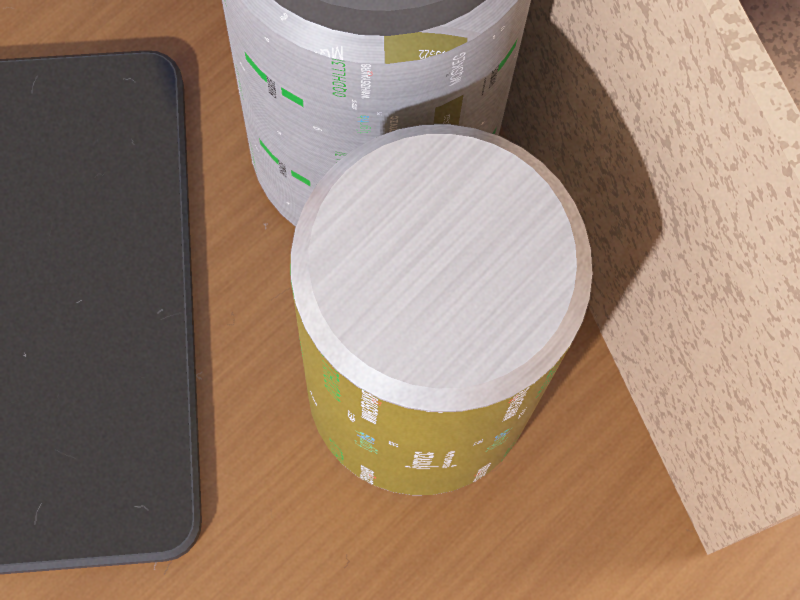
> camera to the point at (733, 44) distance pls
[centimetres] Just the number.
26.7
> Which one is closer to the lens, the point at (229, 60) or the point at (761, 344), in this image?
point at (761, 344)
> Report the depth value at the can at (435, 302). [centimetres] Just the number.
30.0
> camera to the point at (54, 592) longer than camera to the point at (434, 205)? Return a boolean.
true
